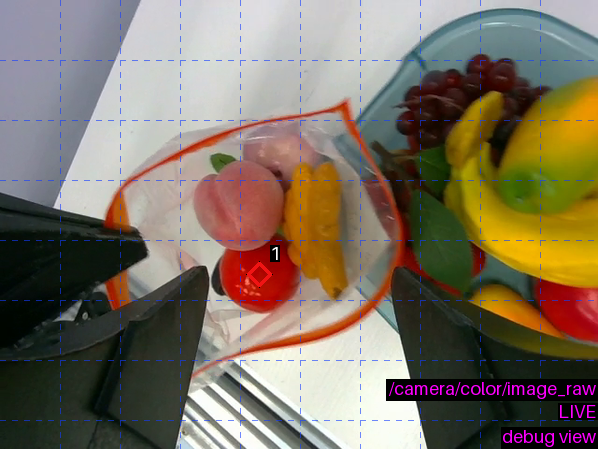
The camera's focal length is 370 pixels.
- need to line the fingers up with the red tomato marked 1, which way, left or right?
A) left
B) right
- A
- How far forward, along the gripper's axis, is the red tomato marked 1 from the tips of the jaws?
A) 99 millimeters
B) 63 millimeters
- A
